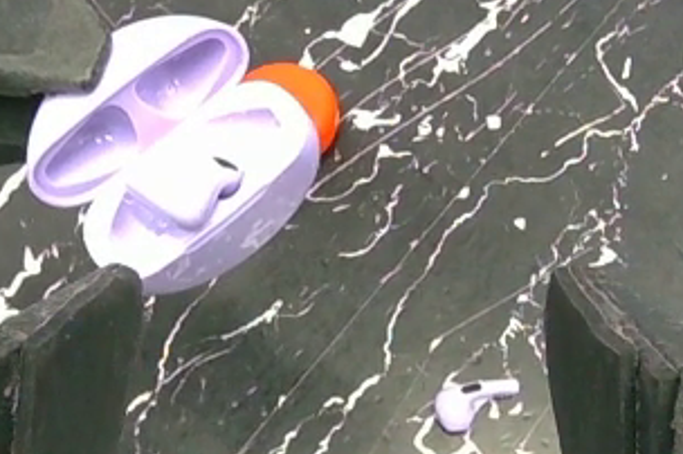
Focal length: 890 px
Q1. What is the distance between the camera and the pale purple charging case, in inches? Leave out the unit.
A1. 6.5

Q2. Could a parallel gripper set to 0.8 inches close around the pale purple charging case?
A2. no

Q3. If you measured straight from the pale purple charging case @ (192,162) to the earbud @ (461,398) with a ruler, what would you get, in inches? Leave out the unit.
A3. 7.5

Q4. The earbud @ (461,398) — depth, in inches? Leave out the unit.
A4. 12.7

